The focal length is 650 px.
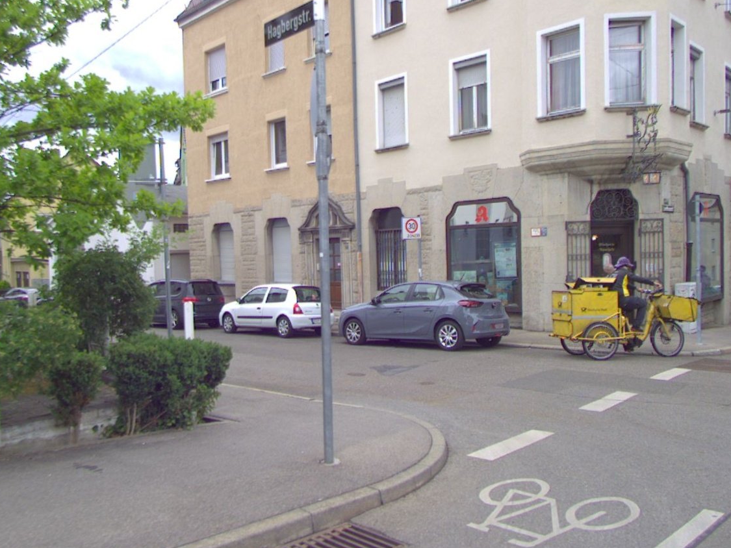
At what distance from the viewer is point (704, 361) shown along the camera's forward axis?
1179 cm

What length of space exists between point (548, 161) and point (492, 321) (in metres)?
4.48

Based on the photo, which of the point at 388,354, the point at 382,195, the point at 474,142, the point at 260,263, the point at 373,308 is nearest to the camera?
the point at 388,354

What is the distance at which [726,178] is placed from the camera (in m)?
19.4

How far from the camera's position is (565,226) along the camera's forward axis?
15860 mm

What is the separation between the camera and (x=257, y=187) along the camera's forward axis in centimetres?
2297

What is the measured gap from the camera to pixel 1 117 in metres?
6.13

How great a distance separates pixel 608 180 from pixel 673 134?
155cm

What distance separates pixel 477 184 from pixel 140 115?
12591 millimetres

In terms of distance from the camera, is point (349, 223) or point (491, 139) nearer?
point (491, 139)

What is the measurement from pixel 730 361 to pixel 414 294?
224 inches

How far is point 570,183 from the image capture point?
15728 millimetres

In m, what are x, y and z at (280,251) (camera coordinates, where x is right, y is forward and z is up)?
(-3.09, 22.98, 0.78)

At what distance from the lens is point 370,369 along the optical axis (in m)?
10.9

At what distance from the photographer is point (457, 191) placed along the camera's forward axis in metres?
17.6

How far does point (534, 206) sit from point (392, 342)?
15.5ft

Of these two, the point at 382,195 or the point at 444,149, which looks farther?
the point at 382,195

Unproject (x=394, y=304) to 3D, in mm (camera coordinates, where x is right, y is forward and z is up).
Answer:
(589, 14419, -634)

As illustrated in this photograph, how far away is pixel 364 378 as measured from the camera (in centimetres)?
1010

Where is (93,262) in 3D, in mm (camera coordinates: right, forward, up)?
(-3316, 7511, 135)

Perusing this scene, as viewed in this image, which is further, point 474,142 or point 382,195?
point 382,195

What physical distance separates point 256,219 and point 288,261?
195 centimetres

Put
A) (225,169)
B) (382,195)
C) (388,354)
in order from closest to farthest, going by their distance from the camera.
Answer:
(388,354) → (382,195) → (225,169)
